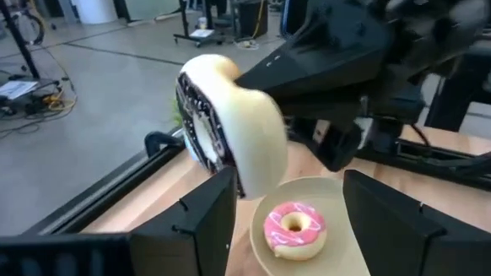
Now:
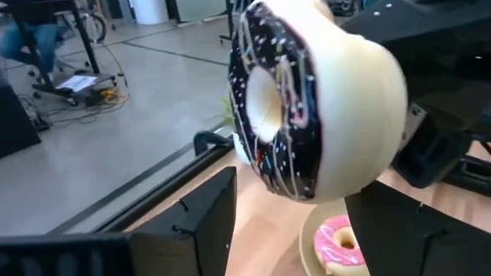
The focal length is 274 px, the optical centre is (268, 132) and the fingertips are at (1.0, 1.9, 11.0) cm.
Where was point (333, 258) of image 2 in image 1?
[281, 241]
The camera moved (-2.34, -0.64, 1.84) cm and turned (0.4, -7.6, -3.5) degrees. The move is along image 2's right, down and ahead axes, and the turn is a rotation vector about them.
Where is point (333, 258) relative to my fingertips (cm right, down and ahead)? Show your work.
Same point in image 1: (281, 241)
Lens distortion: small
Without the rotation = (281, 241) rotated by (-0.4, 7.6, 3.5) degrees = (311, 246)
Parallax in x = 311 - 333 = -22 px
Pixels from centre = 311 - 268 = 43 px
Depth = (focal length × move right - pixels from centre × move ahead) / parallax = (274 × (-2.34) - 43 × 1.84) / (-22) = (-641.16 - 79.12) / (-22) = -720.28 / (-22) = 32.7 cm
Right of the camera ≈ 7.8 cm
Down from the camera ≈ 15.2 cm
Offset = (right, down, depth) - fingertips = (7.8, 15.2, 32.7) - (1.0, 1.9, 11.0) = (6.8, 13.3, 21.7) cm
Between the fingers? no
